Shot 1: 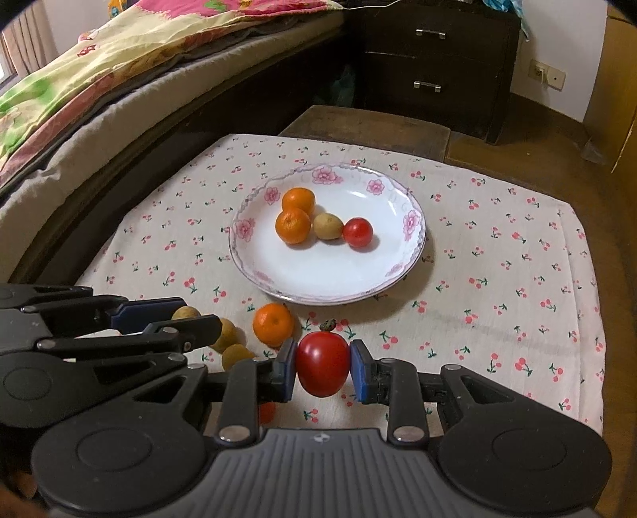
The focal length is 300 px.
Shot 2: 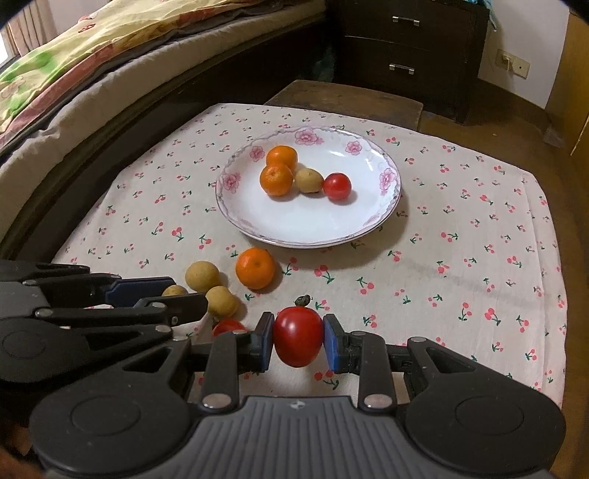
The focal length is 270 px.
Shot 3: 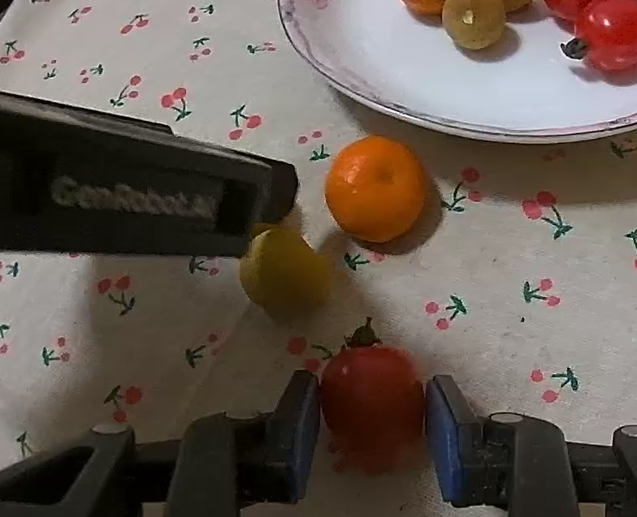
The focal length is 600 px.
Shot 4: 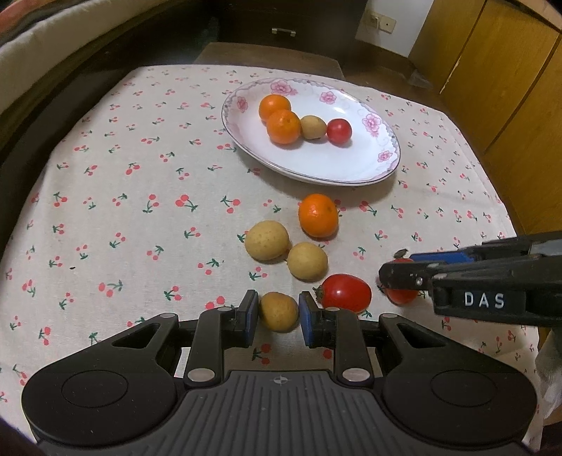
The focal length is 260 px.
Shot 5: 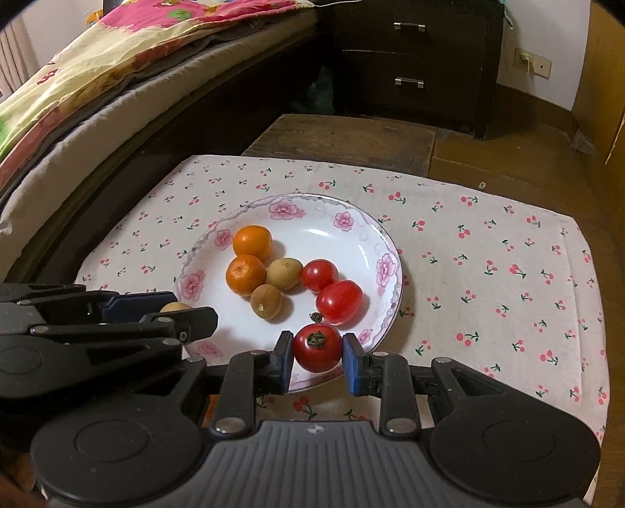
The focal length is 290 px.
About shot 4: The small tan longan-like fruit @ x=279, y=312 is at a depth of 5.8 inches.
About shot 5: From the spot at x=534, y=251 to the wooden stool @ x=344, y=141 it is 11.8 inches.
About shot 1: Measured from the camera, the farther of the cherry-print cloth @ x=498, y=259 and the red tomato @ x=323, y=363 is the cherry-print cloth.
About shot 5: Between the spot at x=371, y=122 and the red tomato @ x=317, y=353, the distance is 16.4 inches.
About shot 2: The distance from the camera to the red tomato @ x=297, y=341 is 5.1 inches.
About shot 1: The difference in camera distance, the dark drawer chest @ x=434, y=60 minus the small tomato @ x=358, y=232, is 17.5 inches.
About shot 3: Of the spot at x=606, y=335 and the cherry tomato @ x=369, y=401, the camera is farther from the spot at x=606, y=335.
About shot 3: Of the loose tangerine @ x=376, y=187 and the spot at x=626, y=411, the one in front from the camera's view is the spot at x=626, y=411.
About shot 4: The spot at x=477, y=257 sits 5.8 inches from the camera.
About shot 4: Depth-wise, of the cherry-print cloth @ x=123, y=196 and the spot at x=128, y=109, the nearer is the cherry-print cloth @ x=123, y=196.
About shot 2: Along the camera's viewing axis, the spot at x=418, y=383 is 2.7 inches out.
